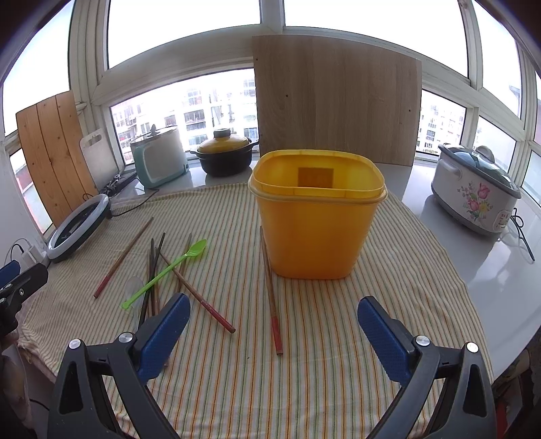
> Say the depth of point <329, 125>.
Approx. 0.563 metres
> Need depth of the striped cloth at <303, 388> from the camera.
Approx. 0.171 metres
> how far away is the tall yellow plastic tub at <316, 216> from the camera in this shot
Approx. 0.199 metres
